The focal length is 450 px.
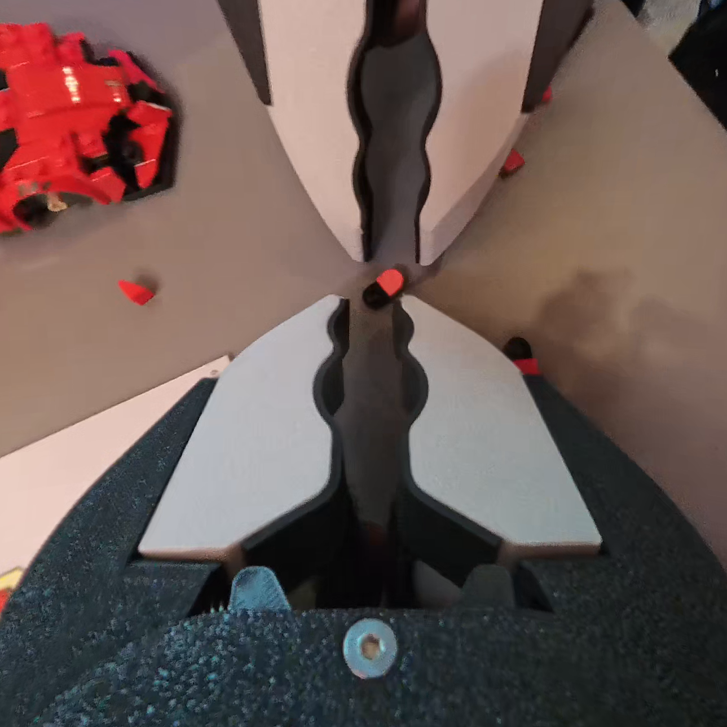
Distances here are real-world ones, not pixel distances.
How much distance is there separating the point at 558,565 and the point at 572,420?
3.0cm

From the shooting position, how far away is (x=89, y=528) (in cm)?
7.0

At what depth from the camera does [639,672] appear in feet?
0.162

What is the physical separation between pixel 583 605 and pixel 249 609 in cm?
4.2

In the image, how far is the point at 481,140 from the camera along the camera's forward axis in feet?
0.379

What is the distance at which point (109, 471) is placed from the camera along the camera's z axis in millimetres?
77

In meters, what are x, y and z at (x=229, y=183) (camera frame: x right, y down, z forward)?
(-0.050, -0.069, 0.168)

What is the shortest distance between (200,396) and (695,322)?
0.155 metres

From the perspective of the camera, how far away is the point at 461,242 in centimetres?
15.9

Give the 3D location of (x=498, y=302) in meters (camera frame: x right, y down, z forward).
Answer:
(0.046, -0.022, 0.154)

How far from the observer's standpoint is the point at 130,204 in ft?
0.552

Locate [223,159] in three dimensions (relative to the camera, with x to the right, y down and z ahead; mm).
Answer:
(-54, -79, 170)

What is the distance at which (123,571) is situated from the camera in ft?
0.211

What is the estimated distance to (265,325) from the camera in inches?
6.16

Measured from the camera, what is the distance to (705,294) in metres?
0.150
